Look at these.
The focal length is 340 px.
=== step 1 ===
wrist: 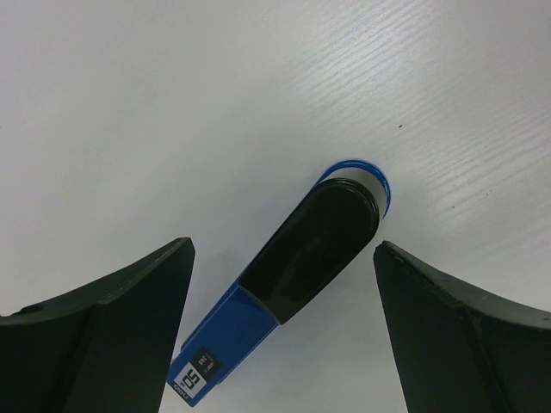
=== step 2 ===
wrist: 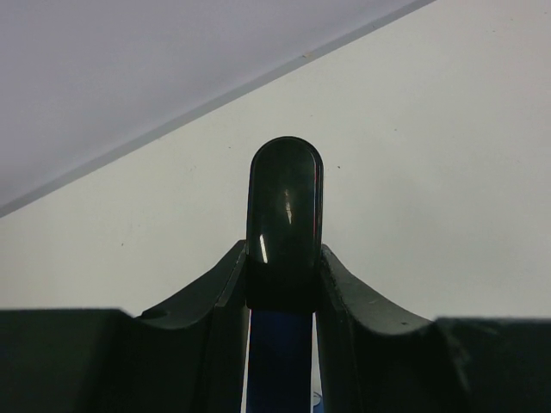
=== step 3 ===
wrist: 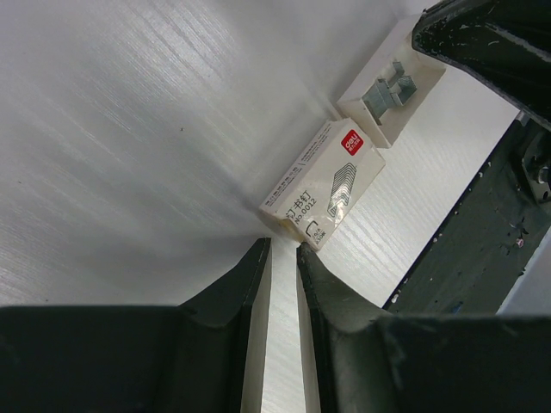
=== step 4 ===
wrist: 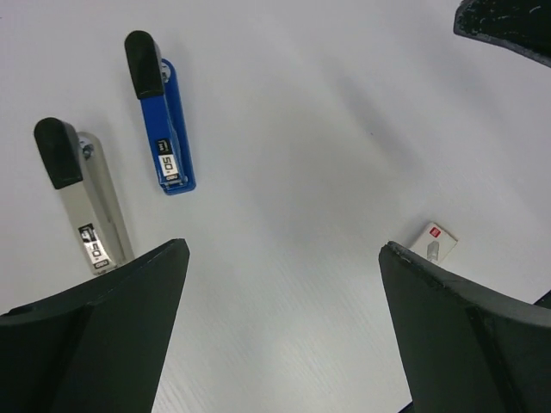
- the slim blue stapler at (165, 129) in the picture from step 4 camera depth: 31.0 centimetres
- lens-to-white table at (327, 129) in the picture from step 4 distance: 36.4 centimetres
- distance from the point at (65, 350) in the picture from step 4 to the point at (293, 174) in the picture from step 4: 29.8 centimetres
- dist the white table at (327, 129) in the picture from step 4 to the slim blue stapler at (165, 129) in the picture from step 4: 16.7 centimetres
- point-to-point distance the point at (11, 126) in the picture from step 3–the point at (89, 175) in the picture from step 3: 2.5 centimetres
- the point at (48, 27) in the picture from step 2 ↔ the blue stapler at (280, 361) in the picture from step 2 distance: 37.5 centimetres
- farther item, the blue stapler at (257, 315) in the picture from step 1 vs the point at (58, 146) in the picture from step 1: The point at (58, 146) in the picture from step 1
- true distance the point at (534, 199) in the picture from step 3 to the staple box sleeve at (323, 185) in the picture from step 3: 21.5 centimetres
